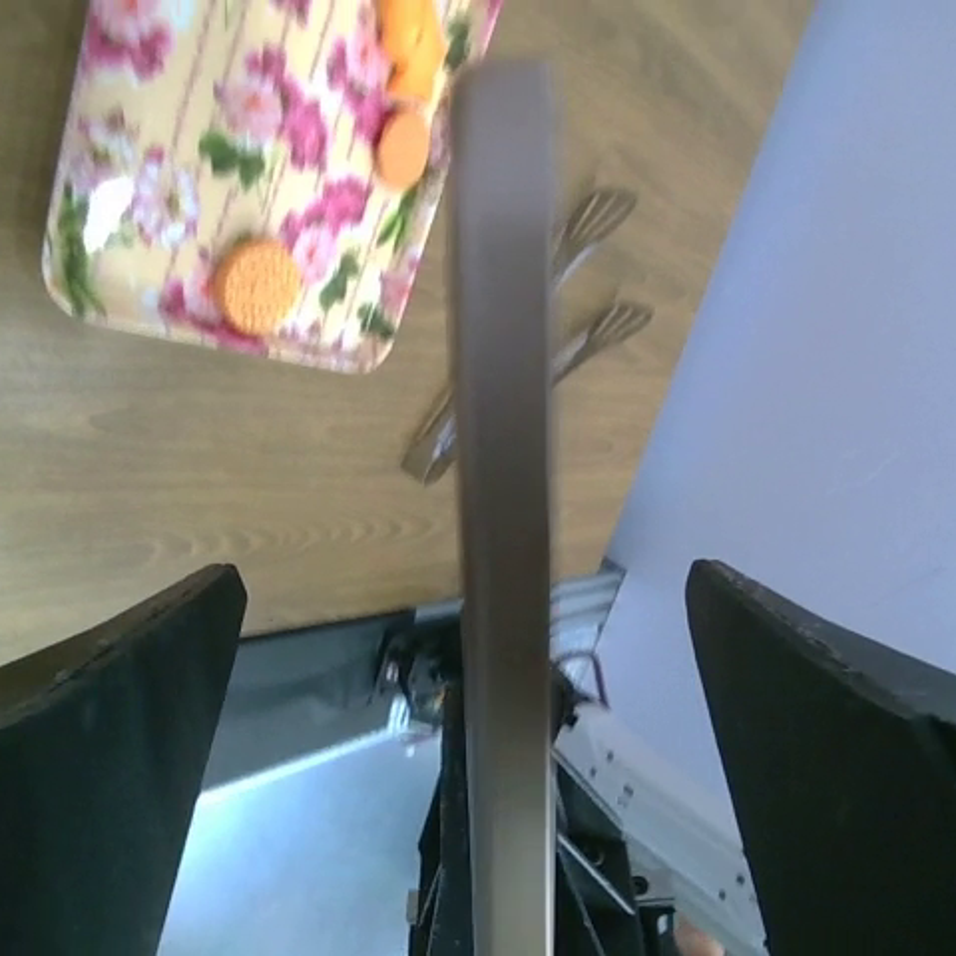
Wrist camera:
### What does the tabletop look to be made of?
It looks like wood or a wood-grain laminate.

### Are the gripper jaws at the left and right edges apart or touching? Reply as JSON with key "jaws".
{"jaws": "apart"}

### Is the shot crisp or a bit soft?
It's a bit soft, with blur on much of the scene.

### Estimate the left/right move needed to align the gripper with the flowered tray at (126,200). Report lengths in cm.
Left by 15.3 centimeters

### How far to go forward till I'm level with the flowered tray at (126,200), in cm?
24.0 centimeters

